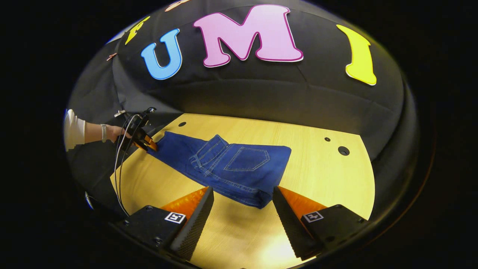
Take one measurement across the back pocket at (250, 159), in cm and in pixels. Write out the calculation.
Real size ≈ 12.4 cm
Opposite edges: (231, 159), (270, 159)
Apparent size = 270 - 231 = 39 px
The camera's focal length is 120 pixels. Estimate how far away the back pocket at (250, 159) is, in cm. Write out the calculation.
Depth = focal length · real size / apparent size = 120 · 12.4 / 39 = 38.2 cm
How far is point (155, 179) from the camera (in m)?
0.363
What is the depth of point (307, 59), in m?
0.250
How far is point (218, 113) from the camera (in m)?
0.660
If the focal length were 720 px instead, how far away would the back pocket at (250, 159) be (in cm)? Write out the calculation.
Depth = focal length · real size / apparent size = 720 · 12.4 / 39 = 228.9 cm
